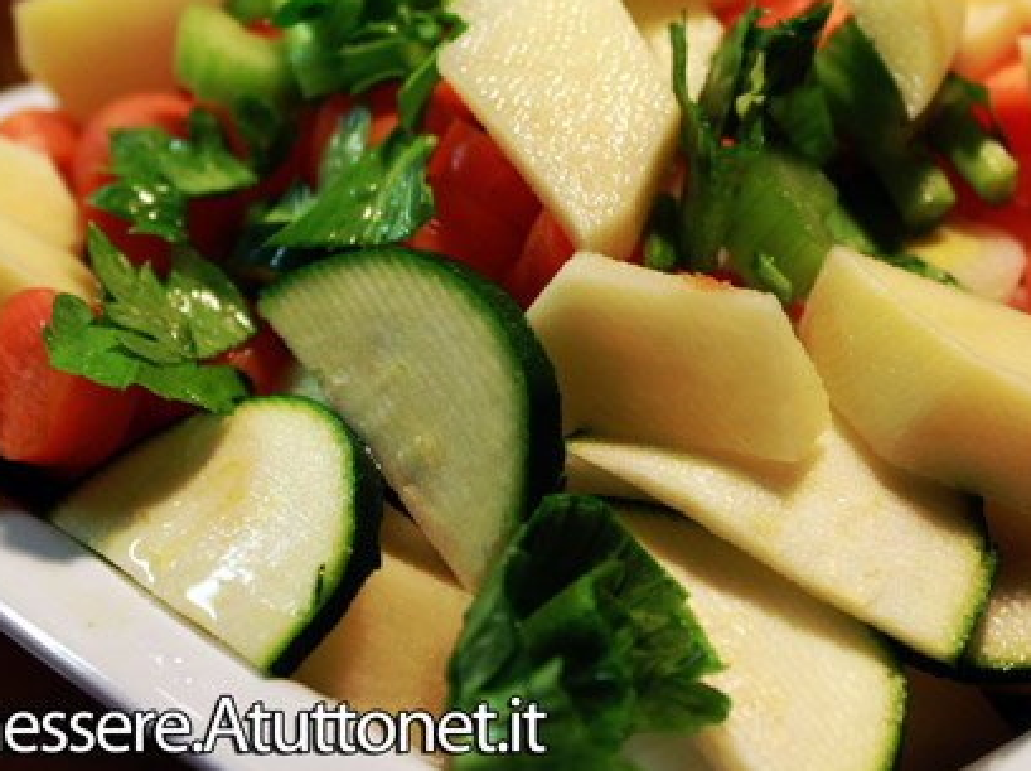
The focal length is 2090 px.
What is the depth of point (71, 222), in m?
0.274
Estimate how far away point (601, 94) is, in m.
0.245
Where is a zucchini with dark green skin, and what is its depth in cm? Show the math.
Location: (432, 389)
Edges: (334, 258), (525, 517)
Span in the image = √((525 - 334)² + (517 - 258)²) = 322 px
True span ≈ 3.5 cm
Depth = focal length · true span / span in the image = 2090 · 3.5 / 322 = 22.7 cm
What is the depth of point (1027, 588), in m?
0.230
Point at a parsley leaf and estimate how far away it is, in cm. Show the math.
Location: (734, 119)
Edges: (681, 265), (762, 13)
Span in the image = √((762 - 681)² + (265 - 13)²) = 265 px
True span ≈ 3.1 cm
Depth = focal length · true span / span in the image = 2090 · 3.1 / 265 = 24.4 cm
